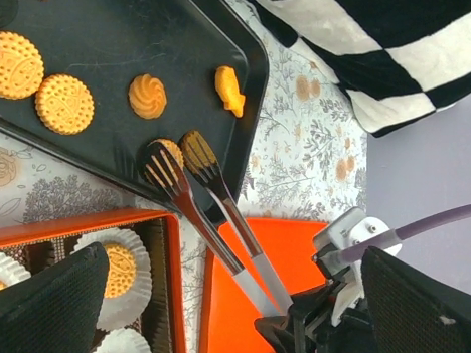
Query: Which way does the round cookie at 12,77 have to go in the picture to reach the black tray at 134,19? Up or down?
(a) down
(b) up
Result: b
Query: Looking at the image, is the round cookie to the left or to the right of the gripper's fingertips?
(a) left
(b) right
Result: a
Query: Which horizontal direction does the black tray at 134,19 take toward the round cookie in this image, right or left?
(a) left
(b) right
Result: a
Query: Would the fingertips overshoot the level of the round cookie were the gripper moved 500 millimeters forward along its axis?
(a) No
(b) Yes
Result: b
